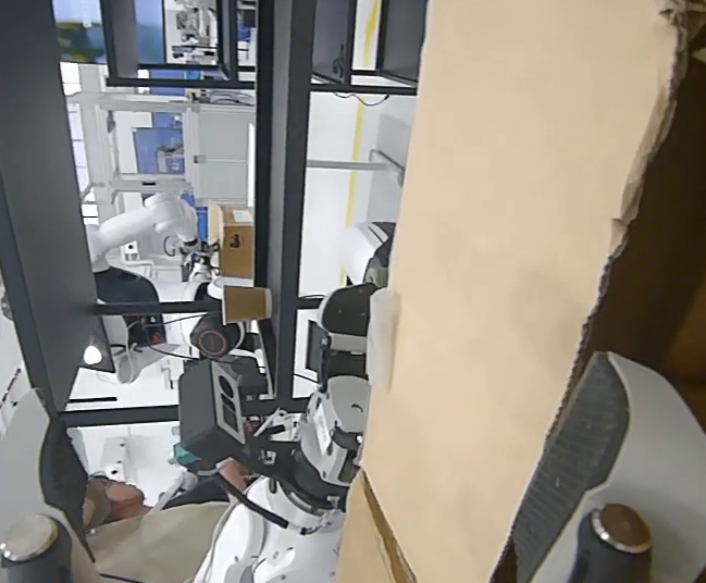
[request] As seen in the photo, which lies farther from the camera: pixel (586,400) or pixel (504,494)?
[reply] Pixel (504,494) is deeper.
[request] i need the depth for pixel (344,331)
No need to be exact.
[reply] The camera is 0.39 metres from pixel (344,331).
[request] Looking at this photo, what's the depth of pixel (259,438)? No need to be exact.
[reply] I'd say 0.38 metres.
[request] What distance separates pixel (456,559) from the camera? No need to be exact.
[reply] Depth: 0.18 metres.
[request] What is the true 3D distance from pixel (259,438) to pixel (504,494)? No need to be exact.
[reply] About 0.26 metres.
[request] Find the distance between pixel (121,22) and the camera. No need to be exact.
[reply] Pixel (121,22) sits about 1.32 metres away.
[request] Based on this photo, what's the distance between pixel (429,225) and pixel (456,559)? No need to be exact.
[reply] They're about 0.12 metres apart.
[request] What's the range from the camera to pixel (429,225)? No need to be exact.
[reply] Its depth is about 0.20 metres.
